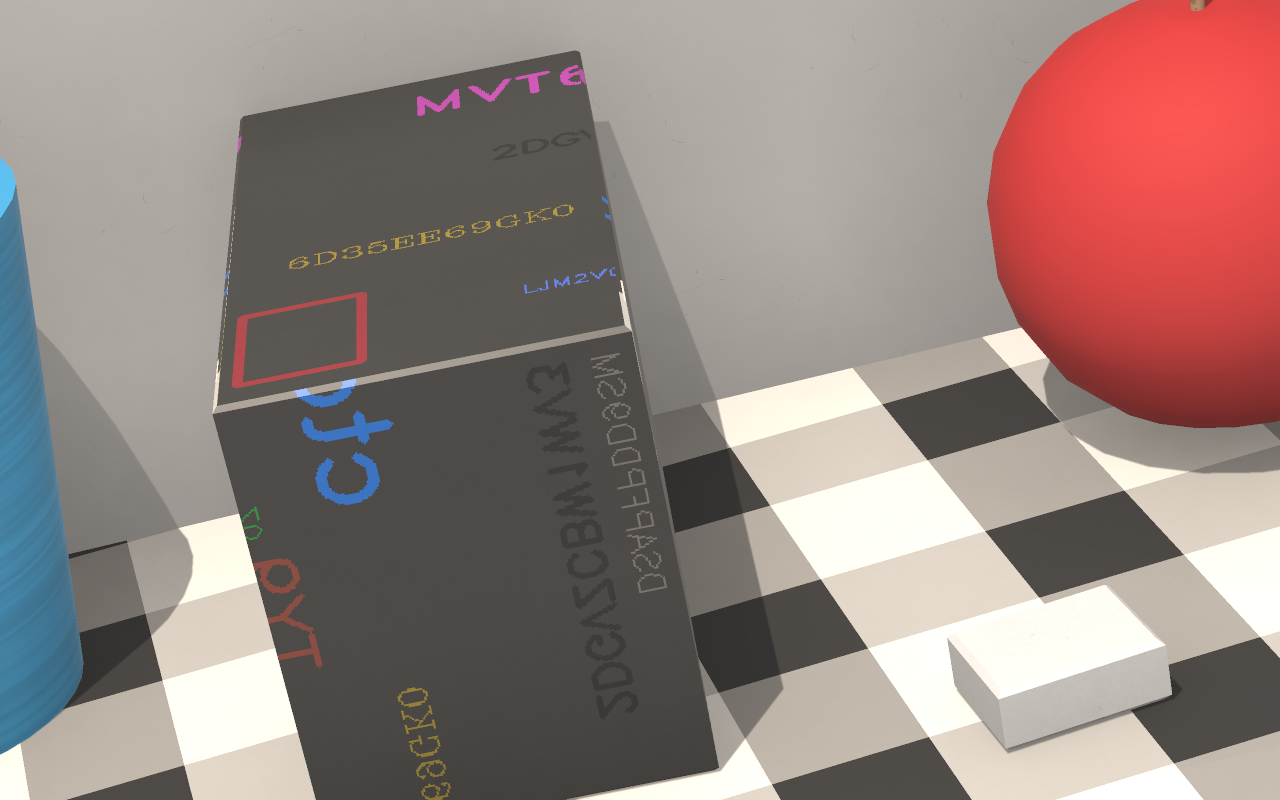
Less than 0.36 m from the camera: is that where the spot at pixel (1005, 111) is?
no

distance camera the spot at pixel (101, 164)
0.584 m

What's the distance from my viewpoint to the spot at pixel (283, 543)?
0.484 m

What's the distance from my viewpoint to the box at (453, 447)?
0.479 m

What's the distance to the block at (1059, 666) from the camera position?
0.496 m

which one closer to camera, the spot at pixel (591, 425) or the spot at pixel (828, 349)?
the spot at pixel (591, 425)

What distance separates the box at (453, 447) from the block at (1059, 666)?
0.100 m

